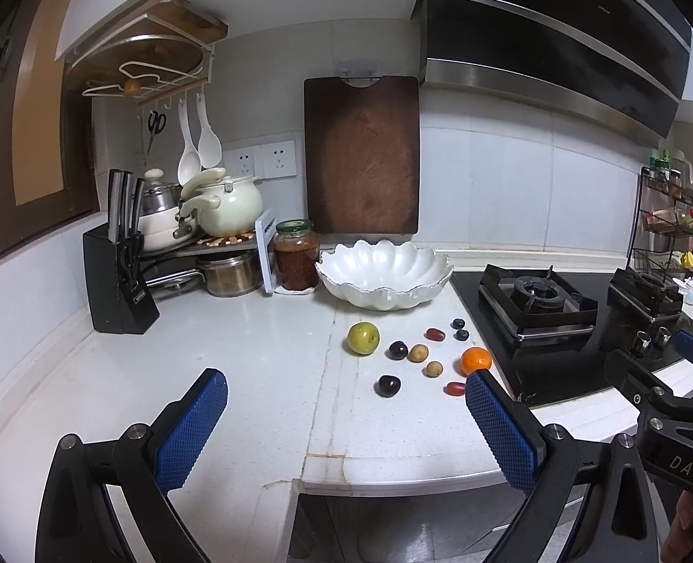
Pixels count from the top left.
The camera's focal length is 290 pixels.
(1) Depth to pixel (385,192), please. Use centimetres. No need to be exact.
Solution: Roughly 65 centimetres from the viewpoint.
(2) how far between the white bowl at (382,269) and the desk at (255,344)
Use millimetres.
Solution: Around 358 millimetres.
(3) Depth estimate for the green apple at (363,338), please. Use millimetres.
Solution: Roughly 406 millimetres from the viewpoint.
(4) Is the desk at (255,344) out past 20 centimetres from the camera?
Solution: Yes.
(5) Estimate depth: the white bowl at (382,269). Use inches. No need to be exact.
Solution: I'd estimate 27 inches.
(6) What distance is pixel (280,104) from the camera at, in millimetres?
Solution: 595 millimetres.
